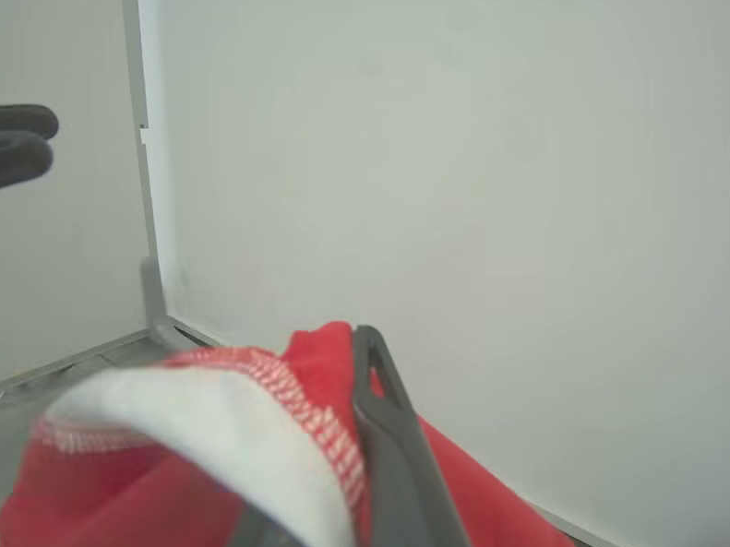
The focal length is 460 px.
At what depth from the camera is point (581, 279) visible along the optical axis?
540mm

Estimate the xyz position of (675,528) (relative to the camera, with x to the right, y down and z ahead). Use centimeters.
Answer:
(39.6, 32.2, 52.2)

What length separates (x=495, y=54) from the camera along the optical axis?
55.0 centimetres

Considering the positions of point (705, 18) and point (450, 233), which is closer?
point (705, 18)

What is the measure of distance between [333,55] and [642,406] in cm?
62.7

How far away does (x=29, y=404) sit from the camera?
775mm

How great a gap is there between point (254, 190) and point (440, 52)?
40.9cm

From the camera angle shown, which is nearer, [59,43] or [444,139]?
[444,139]

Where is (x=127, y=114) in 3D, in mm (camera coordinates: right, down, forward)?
(-420, -280, 828)

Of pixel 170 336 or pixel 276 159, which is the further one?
pixel 170 336

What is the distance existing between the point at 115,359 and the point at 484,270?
2.410ft

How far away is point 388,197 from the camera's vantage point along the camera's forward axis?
680mm

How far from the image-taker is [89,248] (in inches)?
32.32

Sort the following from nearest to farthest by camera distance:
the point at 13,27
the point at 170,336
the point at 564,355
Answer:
the point at 564,355 → the point at 13,27 → the point at 170,336

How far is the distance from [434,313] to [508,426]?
20.0cm

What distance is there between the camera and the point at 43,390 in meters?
0.793

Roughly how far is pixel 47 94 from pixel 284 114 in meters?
0.365

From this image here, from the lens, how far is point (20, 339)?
75.1 centimetres

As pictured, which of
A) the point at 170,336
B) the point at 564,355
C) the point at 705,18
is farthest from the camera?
the point at 170,336

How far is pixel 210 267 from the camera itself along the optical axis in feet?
3.198

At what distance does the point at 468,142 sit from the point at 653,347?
33.3 cm

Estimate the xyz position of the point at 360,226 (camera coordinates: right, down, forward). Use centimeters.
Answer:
(-0.7, -7.3, 72.1)

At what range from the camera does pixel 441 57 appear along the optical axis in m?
0.590
